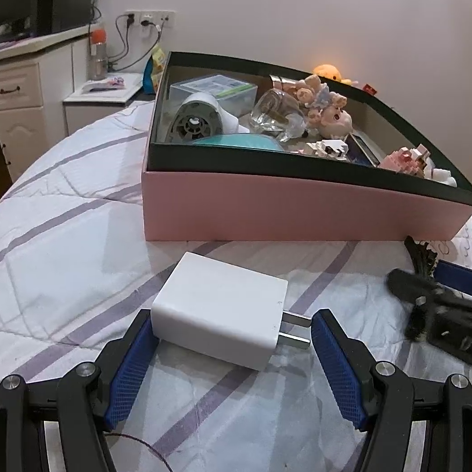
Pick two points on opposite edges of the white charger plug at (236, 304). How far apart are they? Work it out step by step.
Actual span ≈ 4.0 cm
Edges: (221, 359), (247, 269)
Span in pixels = √((247 - 221)² + (359 - 269)²) = 94 px
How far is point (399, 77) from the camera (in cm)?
109.1
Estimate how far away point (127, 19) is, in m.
0.929
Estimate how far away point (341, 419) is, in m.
0.098
